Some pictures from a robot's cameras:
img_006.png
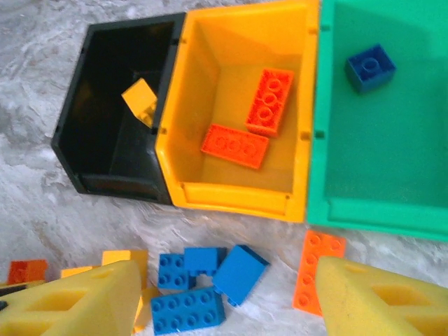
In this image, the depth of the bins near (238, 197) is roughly 9.1 inches.
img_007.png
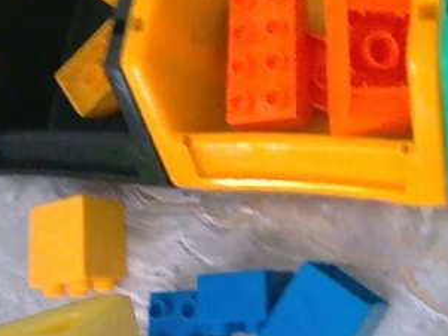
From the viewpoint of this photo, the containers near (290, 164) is 9.1 inches away.
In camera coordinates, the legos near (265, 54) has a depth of 9.7 inches.
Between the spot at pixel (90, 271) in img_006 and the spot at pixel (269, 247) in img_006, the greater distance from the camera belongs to the spot at pixel (269, 247) in img_006.
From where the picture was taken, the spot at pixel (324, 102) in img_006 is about 7.6 inches away.
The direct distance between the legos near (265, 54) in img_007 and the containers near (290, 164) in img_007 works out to 2.0 inches.
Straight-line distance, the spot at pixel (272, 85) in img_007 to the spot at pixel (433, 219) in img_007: 3.5 inches.
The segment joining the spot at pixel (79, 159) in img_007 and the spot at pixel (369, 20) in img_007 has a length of 6.1 inches.
